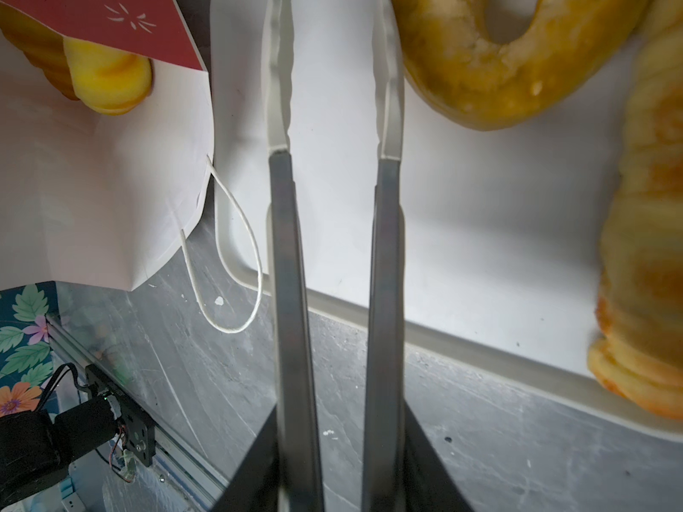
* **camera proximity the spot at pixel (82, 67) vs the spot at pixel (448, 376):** the spot at pixel (448, 376)
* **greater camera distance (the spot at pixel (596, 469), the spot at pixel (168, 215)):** the spot at pixel (168, 215)
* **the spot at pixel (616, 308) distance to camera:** 11.3 centimetres
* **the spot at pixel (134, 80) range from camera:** 24.5 centimetres
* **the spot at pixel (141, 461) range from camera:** 42.5 centimetres
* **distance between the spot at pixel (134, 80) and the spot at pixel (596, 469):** 40.3 centimetres
